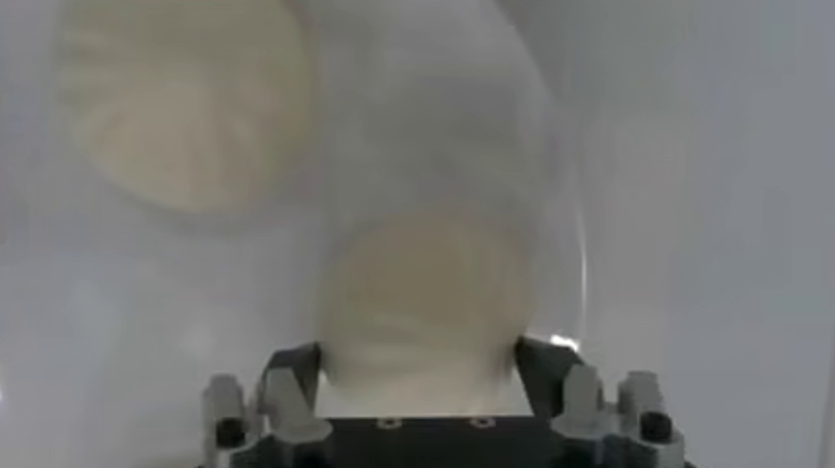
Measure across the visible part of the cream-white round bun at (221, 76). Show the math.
Physical size ≈ 8.2 cm
Edge pixels: (59, 76), (314, 76)
Apparent size = 314 − 59 = 255 px
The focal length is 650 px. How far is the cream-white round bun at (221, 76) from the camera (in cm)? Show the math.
Depth = focal length × physical size ÷ apparent size = 650 × 8.2 ÷ 255 = 20.9 cm
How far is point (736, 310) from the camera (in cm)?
31.4
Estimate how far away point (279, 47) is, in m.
0.217
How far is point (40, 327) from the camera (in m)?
0.210
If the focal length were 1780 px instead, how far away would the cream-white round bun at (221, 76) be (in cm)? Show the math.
Depth = focal length × physical size ÷ apparent size = 1780 × 8.2 ÷ 255 = 57.2 cm
